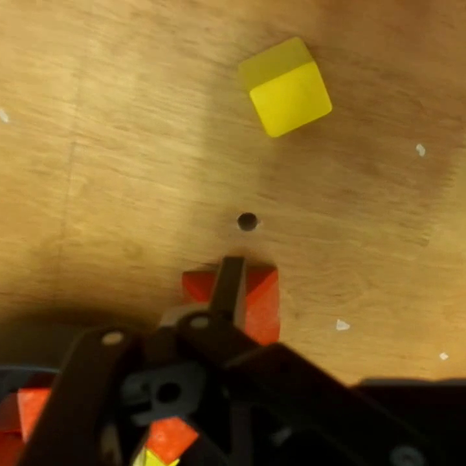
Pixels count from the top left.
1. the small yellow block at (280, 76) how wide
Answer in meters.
About 0.027 m.
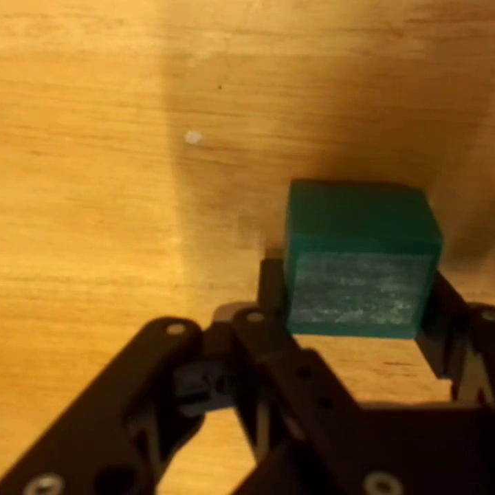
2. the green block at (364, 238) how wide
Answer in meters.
About 0.040 m.
